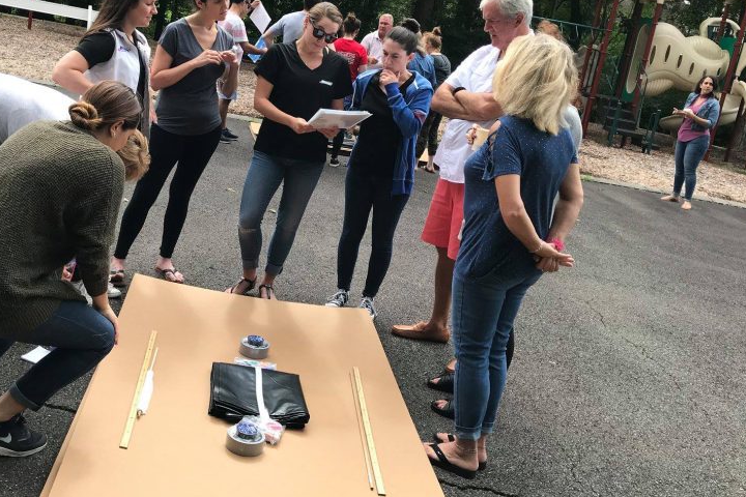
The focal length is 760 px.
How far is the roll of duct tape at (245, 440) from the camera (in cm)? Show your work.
Edges: (225, 440), (265, 440)
Actual span ≈ 14.1 cm
Span in the image = 265 − 225 = 40 px
Depth = focal length × actual span / span in the image = 760 × 14.1 / 40 = 267.9 cm
